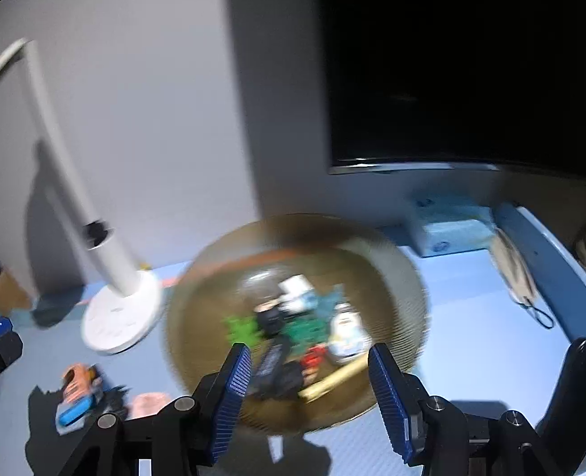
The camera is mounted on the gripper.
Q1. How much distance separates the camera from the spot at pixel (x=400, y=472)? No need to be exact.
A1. 17 centimetres

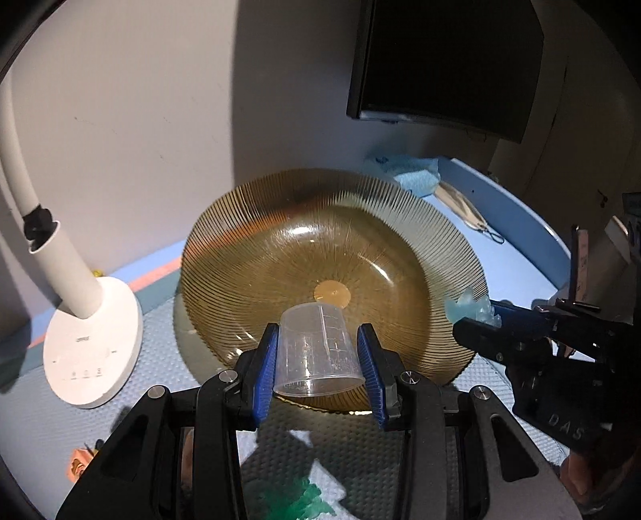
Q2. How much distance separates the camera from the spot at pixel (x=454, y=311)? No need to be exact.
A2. 14 centimetres

